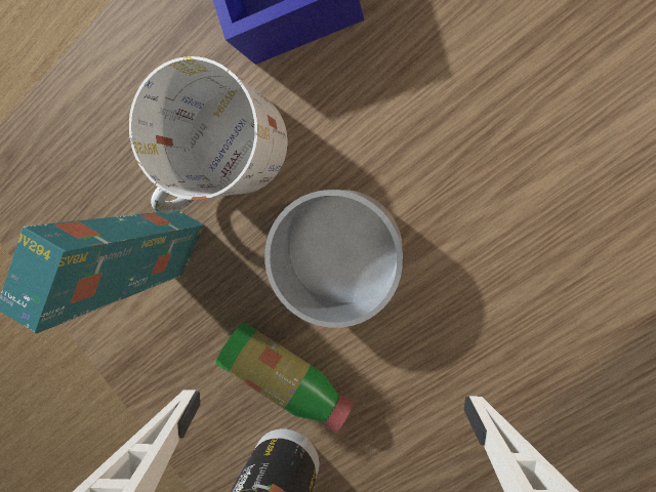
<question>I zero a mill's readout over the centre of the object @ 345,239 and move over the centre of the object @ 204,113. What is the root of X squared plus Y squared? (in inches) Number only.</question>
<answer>5.3</answer>
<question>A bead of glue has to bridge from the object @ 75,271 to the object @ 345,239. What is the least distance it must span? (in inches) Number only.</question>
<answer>3.2</answer>
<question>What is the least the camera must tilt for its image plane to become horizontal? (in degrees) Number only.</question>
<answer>13</answer>
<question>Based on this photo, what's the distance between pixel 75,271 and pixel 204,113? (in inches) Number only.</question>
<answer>7.4</answer>
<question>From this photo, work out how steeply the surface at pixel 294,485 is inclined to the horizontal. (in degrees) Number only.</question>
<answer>90</answer>
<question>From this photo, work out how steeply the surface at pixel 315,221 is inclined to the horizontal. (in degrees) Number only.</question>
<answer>0</answer>
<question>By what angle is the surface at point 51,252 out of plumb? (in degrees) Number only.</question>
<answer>89</answer>
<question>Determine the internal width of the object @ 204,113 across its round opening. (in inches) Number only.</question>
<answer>3.7</answer>
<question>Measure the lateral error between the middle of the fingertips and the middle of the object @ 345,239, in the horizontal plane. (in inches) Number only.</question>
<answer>1.4</answer>
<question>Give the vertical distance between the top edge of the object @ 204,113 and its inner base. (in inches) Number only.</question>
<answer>3.2</answer>
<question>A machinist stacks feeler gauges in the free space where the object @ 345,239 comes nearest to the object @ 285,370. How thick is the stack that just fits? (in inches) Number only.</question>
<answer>2.0</answer>
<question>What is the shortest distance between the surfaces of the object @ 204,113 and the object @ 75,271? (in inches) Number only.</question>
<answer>0.3</answer>
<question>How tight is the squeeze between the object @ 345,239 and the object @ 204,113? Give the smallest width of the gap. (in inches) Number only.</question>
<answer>1.3</answer>
